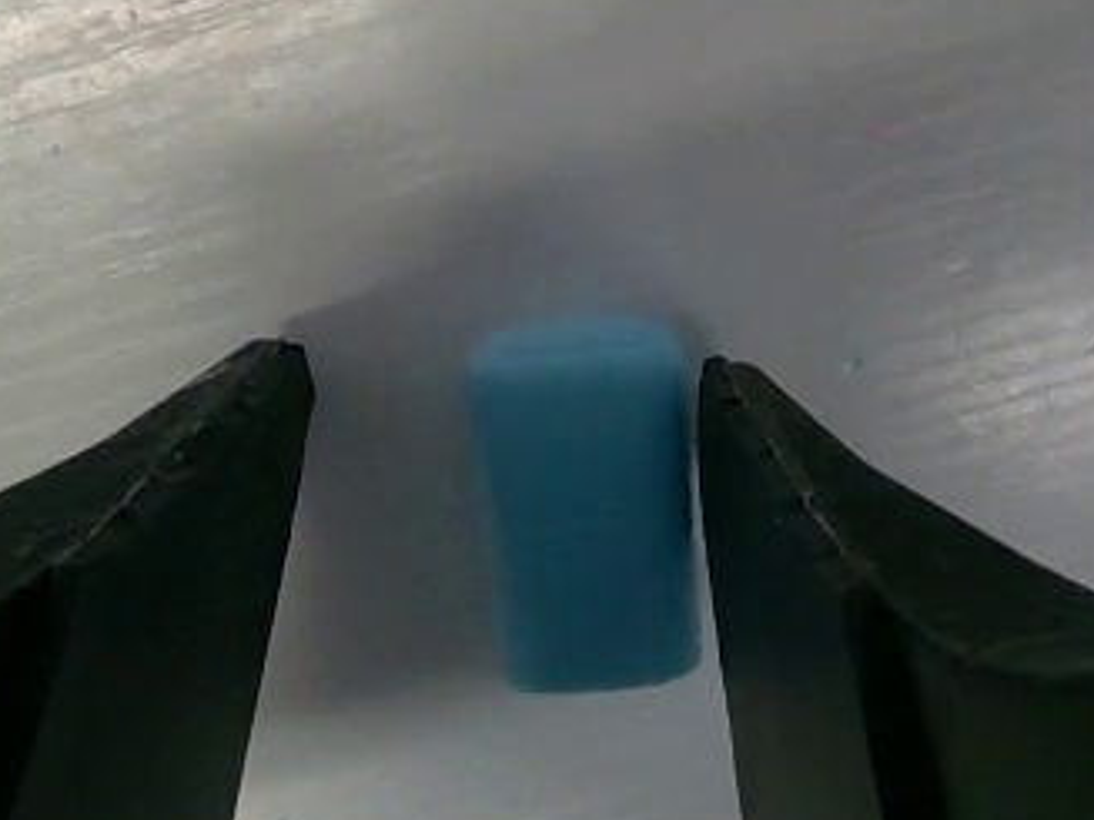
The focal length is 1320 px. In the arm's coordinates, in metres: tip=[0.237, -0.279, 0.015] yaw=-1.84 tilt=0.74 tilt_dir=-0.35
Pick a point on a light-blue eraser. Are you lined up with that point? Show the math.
Light-blue eraser: pixel (580, 399)
Going straight down, the gripper lands at: (492, 383)
Error right in the picture ~ 0.009 m
Error up in the picture ~ 0.000 m
Picture right, in the arm's axes = (cos(yaw), sin(yaw)) = (cos(-1.84), sin(-1.84)) = (-0.266, -0.964)
Picture up, in the arm's axes = (-sin(yaw), cos(yaw)) = (0.964, -0.266)
Move = error right * picture right + error up * picture up = 0.009 * (-0.266, -0.964) + 0.000 * (0.964, -0.266) = (-0.002, -0.009) m
Goal = tip + move = (0.237, -0.279) + (-0.002, -0.009) = (0.235, -0.288) m
Distance to move = sqrt((-0.002)**2 + (-0.009)**2) = 0.009 m
Lined up (within 0.02 m)? 0.009 < 0.02, so yes
